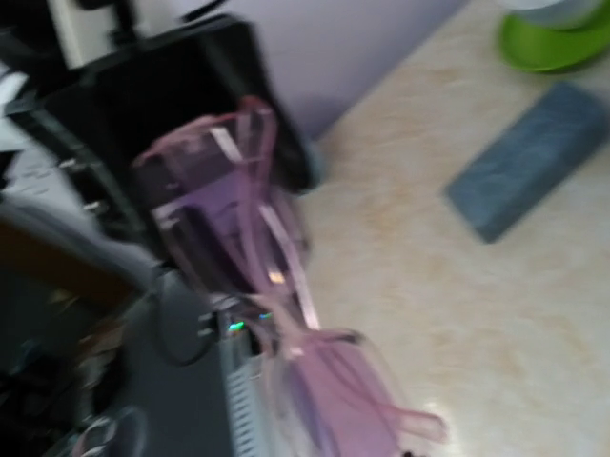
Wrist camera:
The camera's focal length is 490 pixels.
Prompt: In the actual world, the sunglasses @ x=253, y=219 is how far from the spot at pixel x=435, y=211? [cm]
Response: 37.6

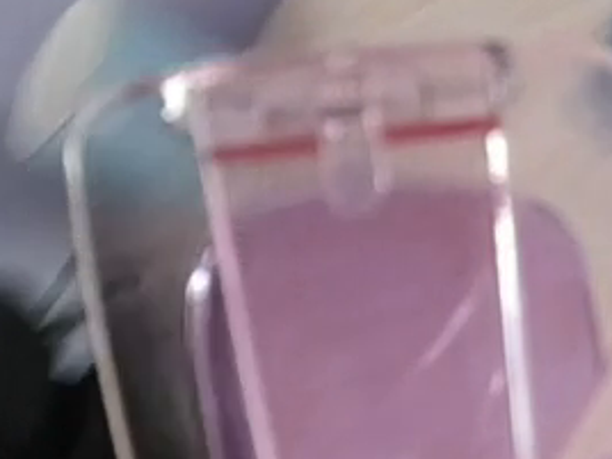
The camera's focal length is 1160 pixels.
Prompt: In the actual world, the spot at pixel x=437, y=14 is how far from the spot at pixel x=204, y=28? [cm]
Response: 20.9

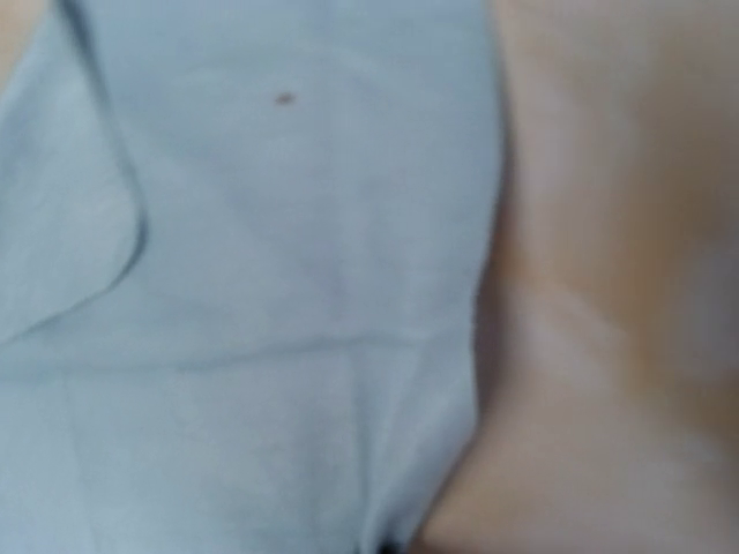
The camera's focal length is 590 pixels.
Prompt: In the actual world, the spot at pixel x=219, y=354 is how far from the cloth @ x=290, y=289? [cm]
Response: 1.7

